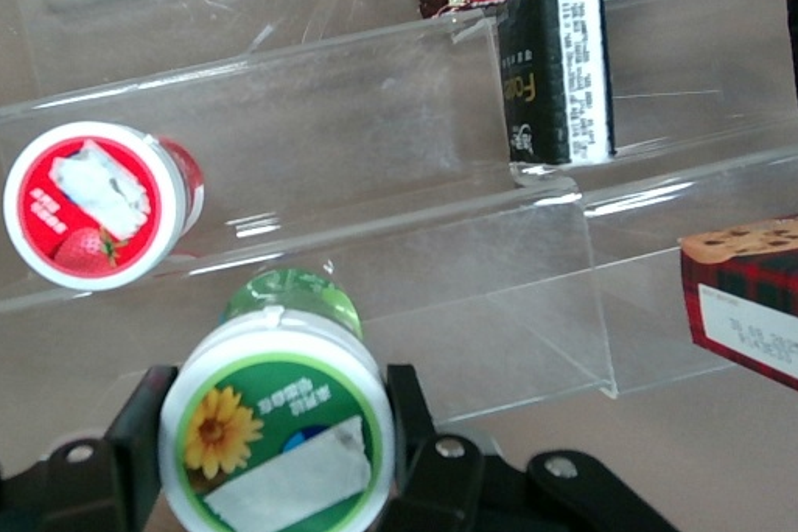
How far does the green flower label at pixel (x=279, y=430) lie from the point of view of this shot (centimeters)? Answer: about 13 centimeters
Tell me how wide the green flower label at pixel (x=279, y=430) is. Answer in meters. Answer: about 0.04 meters
